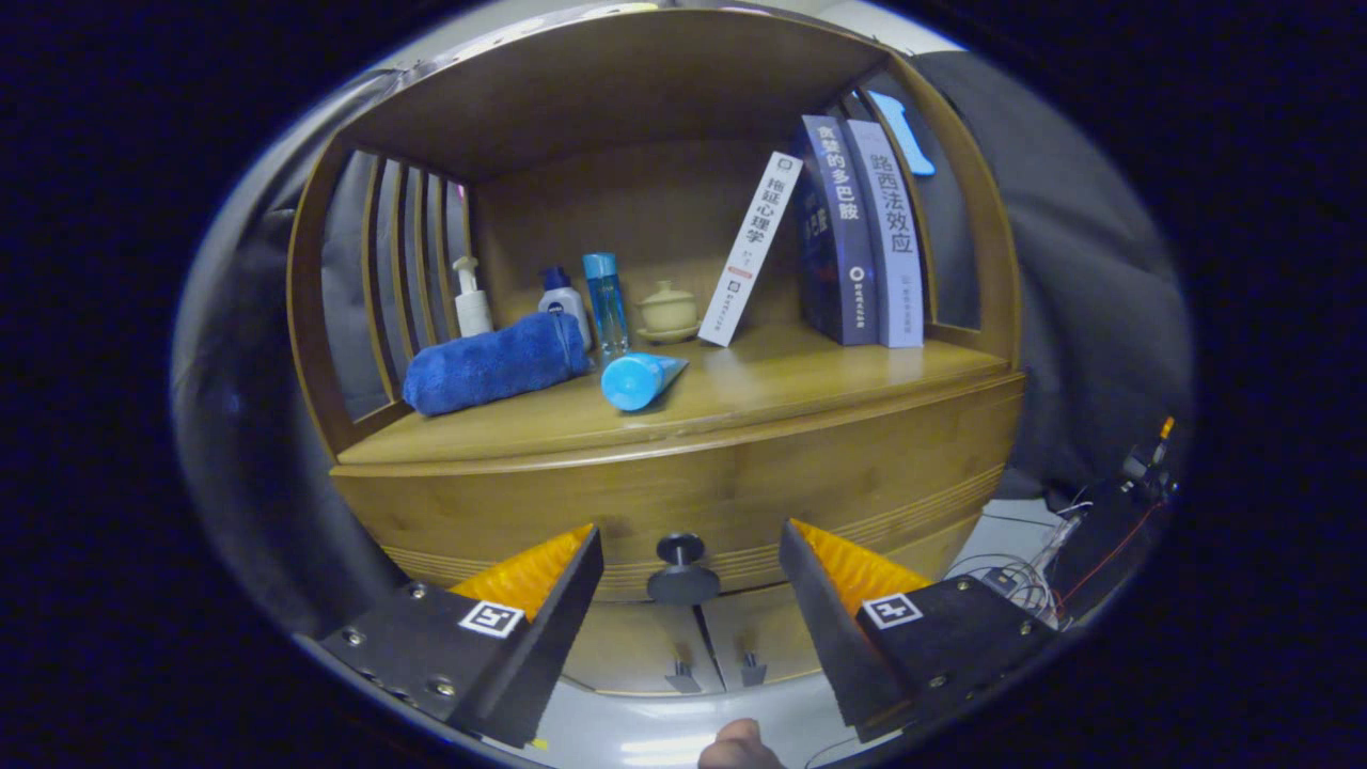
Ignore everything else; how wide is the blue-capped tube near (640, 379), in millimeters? about 36 millimeters
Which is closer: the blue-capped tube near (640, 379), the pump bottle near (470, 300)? the blue-capped tube
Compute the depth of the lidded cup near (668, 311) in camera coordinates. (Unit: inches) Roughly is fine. about 15 inches
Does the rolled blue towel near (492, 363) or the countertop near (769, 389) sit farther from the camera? the rolled blue towel
